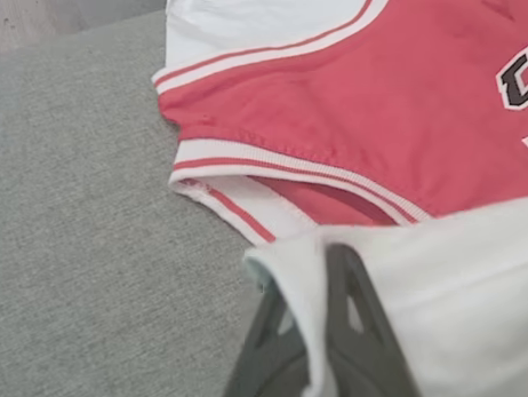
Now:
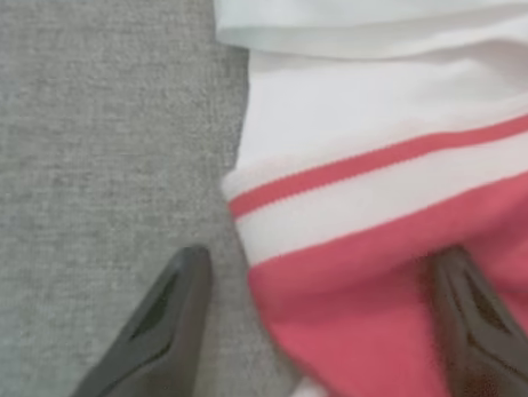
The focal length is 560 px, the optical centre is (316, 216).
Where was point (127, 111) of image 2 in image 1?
[180, 385]
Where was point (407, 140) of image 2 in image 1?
hidden
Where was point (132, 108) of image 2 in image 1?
[182, 381]
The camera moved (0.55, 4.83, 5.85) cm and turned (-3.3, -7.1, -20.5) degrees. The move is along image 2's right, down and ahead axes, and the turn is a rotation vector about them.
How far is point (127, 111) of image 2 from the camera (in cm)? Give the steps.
In image 1: (180, 385)
Lens distortion: small
Without the rotation = (180, 385) rotated by (3.3, 7.1, 20.5) degrees = (209, 303)
Shift in y = 303 - 111 = 192 px
Pixels from centre = 303 - 216 = 87 px
Depth = (focal length · move down - pixels from centre · move ahead) / shift = (560 · 4.83 - 87 · 5.85) / 192 = (2704.8 - 508.95) / 192 = 2195.85 / 192 = 11.4 cm
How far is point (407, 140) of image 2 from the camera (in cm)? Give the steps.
In image 1: hidden, so can't triangulate
Depth ≈ 10.5 cm
